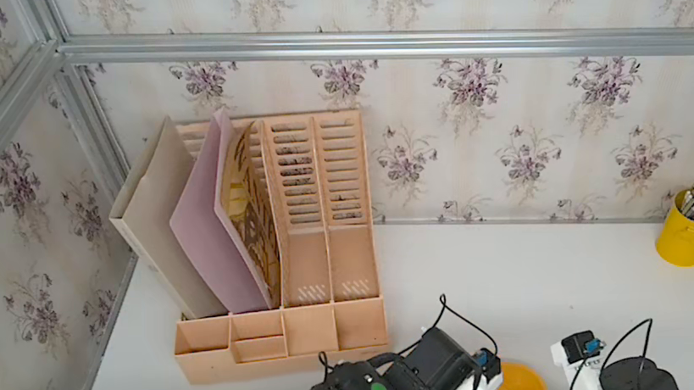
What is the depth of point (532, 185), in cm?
121.7
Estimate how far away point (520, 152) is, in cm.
116.4
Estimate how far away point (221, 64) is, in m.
1.025
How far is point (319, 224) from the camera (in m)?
1.202
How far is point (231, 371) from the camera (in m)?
0.951
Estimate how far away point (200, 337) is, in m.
0.968
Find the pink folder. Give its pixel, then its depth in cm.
(235, 286), 97.4 cm
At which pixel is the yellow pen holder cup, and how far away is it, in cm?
(684, 239), 111.5 cm
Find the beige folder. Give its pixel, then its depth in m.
(147, 208), 0.848 m
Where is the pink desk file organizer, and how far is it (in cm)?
(296, 208), 116.4 cm
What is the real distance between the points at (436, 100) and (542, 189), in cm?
28.9
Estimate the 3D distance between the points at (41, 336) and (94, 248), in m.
0.212
